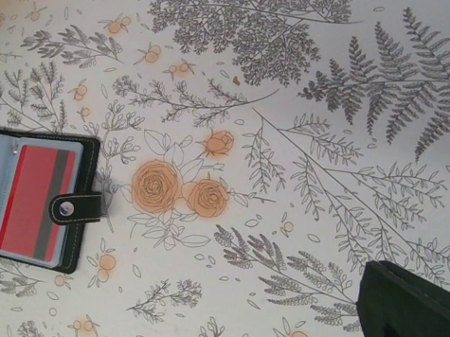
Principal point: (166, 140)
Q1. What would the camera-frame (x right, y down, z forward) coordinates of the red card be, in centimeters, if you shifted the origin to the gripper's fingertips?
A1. (-10.0, -0.7, 22.8)

